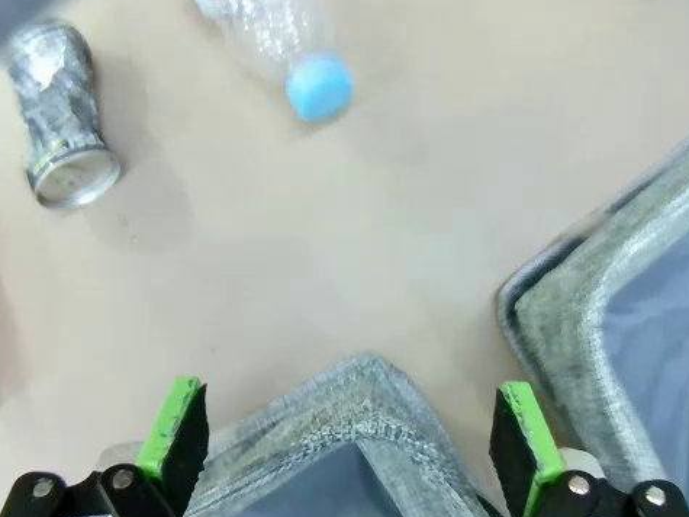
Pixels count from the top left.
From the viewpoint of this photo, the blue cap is ten inches away.
